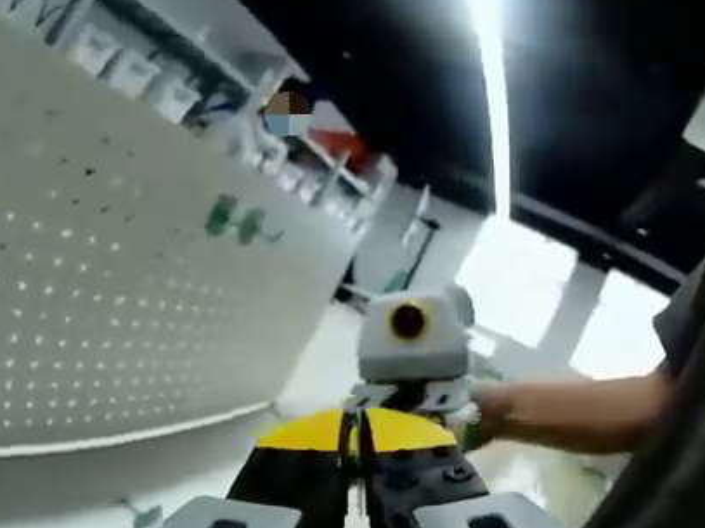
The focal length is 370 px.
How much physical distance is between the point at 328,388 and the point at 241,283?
547 millimetres

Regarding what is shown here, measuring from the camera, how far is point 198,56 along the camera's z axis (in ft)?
7.144

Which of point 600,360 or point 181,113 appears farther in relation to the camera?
point 600,360

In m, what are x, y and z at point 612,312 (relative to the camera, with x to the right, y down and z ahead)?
(3.754, 0.777, 4.338)

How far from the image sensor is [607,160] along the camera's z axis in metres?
2.723

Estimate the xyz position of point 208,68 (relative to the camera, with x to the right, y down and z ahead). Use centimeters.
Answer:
(-111.1, -148.7, 238.4)

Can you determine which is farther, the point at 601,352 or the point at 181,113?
the point at 601,352

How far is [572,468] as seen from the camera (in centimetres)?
285.7

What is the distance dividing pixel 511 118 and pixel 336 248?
3019 mm

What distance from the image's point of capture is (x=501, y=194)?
4.487 meters

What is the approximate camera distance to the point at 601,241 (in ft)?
13.757

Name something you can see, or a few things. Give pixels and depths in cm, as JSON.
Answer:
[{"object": "white perforated mounting plate", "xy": [49, 264], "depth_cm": 21.4}, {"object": "small loose hook", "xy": [144, 515], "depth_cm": 25.9}]

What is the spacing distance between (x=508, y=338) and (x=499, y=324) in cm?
24.4

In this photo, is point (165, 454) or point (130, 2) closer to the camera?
point (165, 454)

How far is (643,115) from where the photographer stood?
6.333 ft

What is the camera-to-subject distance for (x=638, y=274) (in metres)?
4.236

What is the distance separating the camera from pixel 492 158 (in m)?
3.915

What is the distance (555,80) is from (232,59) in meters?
2.694
